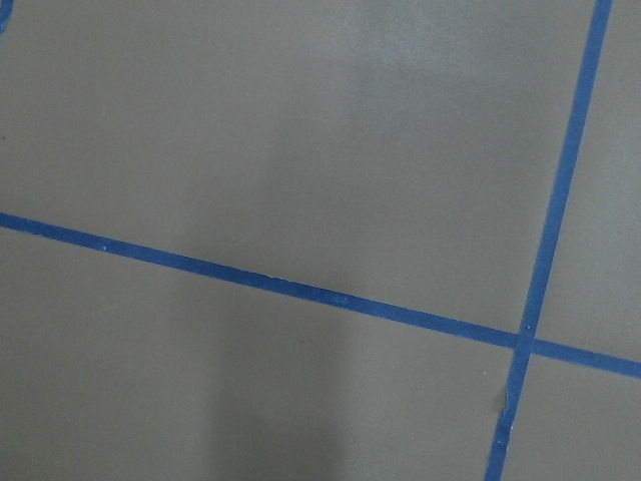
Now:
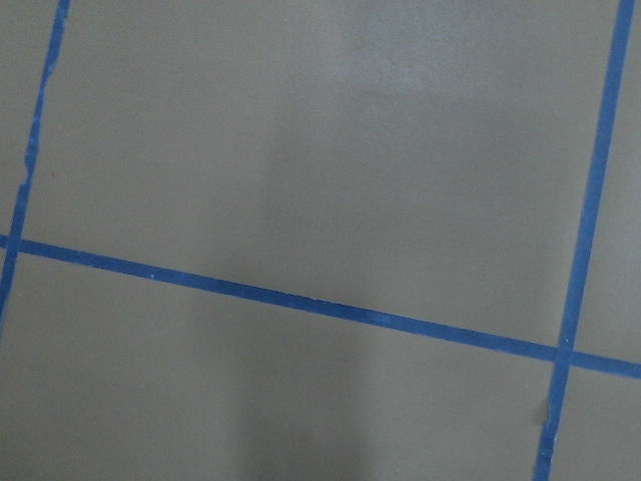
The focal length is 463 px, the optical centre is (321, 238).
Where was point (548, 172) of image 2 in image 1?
[518, 153]
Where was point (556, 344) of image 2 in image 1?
[518, 331]
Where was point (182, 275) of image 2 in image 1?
[136, 247]
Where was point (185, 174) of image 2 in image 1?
[142, 142]
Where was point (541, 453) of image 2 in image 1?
[497, 441]
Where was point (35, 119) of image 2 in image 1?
out of view
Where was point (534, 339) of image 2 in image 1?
[495, 325]
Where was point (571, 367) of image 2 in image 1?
[531, 355]
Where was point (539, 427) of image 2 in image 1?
[496, 415]
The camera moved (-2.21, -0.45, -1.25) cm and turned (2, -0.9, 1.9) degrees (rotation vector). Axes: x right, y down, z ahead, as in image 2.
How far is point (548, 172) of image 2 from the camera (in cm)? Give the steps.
Same point in image 1: (518, 153)
Lens distortion: small
Corrected for the turn = (518, 153) rotated by (-2, 0.9, -1.9) degrees = (523, 162)
Shift in x = 523 - 548 = -25 px
Pixels from centre = 523 - 321 = 202 px
Depth = (focal length × move right - pixels from centre × move ahead) / shift = (463 × (-2.21) - 202 × (-1.25)) / (-25) = (-1023.23 - (-252.5)) / (-25) = -770.73 / (-25) = 30.8 cm
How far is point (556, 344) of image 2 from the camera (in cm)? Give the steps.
Same point in image 1: (518, 331)
Lens distortion: small
Corrected for the turn = (518, 331) rotated by (-2, 0.9, -1.9) degrees = (531, 342)
Shift in x = 531 - 556 = -25 px
Pixels from centre = 531 - 321 = 210 px
Depth = (focal length × move right - pixels from centre × move ahead) / shift = (463 × (-2.21) - 210 × (-1.25)) / (-25) = (-1023.23 - (-262.5)) / (-25) = -760.73 / (-25) = 30.4 cm
